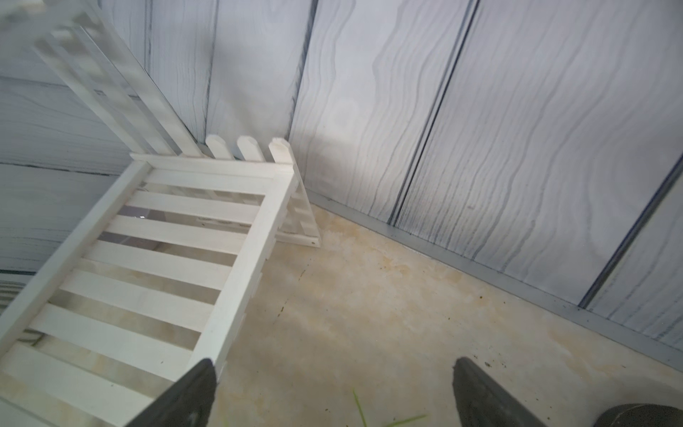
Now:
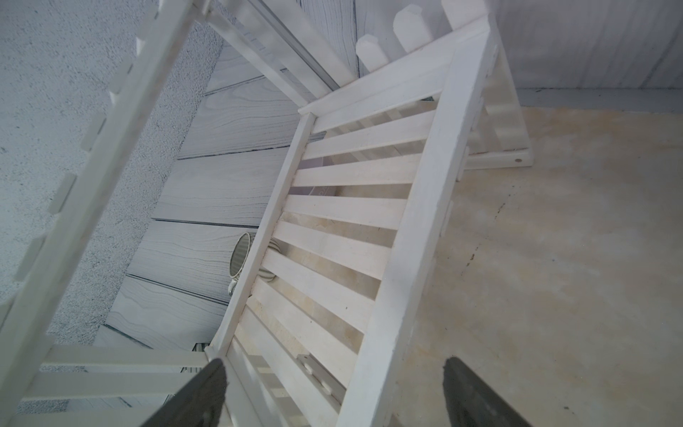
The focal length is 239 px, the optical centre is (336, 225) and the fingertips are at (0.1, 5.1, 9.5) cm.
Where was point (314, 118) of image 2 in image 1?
[149, 168]
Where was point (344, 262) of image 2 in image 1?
[163, 316]
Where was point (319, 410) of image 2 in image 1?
out of view
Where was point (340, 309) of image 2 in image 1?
[154, 364]
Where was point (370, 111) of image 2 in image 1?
[213, 189]
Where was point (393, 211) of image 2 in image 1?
[219, 275]
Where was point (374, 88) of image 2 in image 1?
[217, 170]
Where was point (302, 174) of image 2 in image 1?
[123, 221]
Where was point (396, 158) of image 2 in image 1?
[230, 233]
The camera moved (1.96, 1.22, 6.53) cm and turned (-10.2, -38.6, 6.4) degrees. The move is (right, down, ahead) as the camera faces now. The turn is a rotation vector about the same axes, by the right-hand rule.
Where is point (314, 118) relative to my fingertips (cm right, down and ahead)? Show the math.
Match in image 1: (149, 168)
Lens distortion: small, but non-square pixels can throw off triangulation
Estimated depth ≈ 25.7 cm
Right of the camera ≈ -2.4 cm
Down from the camera ≈ -10.7 cm
Offset = (right, down, depth) - fingertips = (-2.4, -10.7, 25.7) - (0.1, 5.1, 9.5) = (-2.5, -15.8, 16.2) cm
Between the fingers? no
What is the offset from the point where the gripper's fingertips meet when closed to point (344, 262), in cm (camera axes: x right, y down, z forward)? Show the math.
Match in image 1: (163, 316)
Lens distortion: small, but non-square pixels can throw off triangulation
Estimated depth ≈ 17.0 cm
Right of the camera ≈ 0.6 cm
Down from the camera ≈ 2.4 cm
Offset = (right, down, depth) - fingertips = (0.6, 2.4, 17.0) - (0.1, 5.1, 9.5) = (0.5, -2.7, 7.5) cm
Between the fingers? no
